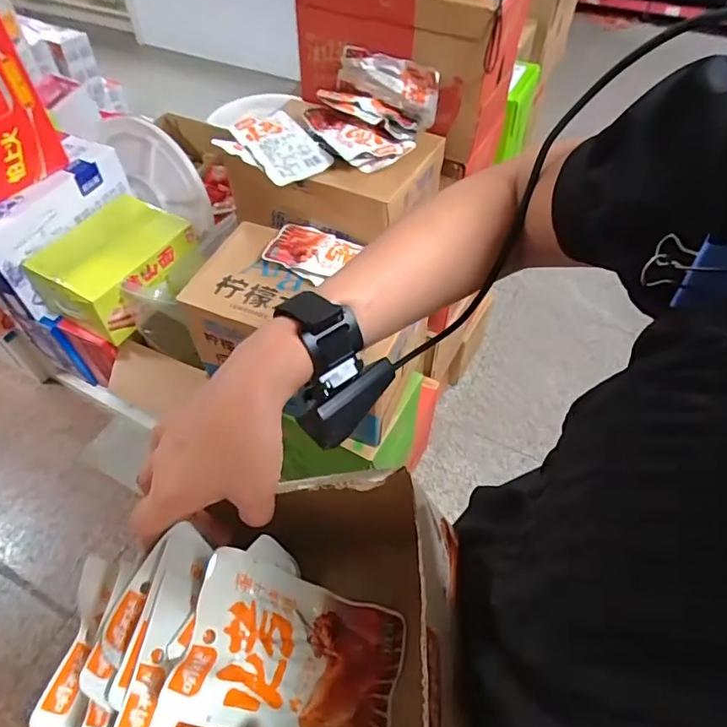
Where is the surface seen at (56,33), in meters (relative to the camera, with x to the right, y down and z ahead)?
(-0.967, -1.043, 1.603)

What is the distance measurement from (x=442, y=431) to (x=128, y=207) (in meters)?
0.986

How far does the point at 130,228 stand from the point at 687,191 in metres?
1.013

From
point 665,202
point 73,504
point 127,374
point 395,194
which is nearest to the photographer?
point 665,202

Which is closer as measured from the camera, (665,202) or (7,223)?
(665,202)

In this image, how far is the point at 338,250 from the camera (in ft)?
2.445

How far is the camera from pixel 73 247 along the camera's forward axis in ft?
3.287

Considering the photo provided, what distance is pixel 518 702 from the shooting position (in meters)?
0.214

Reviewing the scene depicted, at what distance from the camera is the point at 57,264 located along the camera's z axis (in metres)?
0.959

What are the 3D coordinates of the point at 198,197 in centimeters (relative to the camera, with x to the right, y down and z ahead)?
(-37.6, -38.0, 117.6)

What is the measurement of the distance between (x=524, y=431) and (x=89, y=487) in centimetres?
120.3

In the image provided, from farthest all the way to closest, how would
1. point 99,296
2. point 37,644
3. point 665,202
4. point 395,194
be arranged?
point 37,644 → point 99,296 → point 395,194 → point 665,202

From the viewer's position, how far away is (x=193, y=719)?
0.275 m

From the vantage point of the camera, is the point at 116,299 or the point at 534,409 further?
the point at 534,409

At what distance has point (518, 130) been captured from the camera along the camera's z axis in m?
1.034

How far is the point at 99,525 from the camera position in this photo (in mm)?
1391

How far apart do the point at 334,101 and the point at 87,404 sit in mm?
1257

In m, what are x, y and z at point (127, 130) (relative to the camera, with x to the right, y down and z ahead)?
(-0.517, -0.512, 1.124)

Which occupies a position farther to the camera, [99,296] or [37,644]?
[37,644]

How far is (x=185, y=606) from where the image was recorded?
12.79 inches

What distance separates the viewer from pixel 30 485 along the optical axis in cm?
140.7

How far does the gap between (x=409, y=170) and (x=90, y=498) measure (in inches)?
47.41

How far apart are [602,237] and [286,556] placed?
280 millimetres
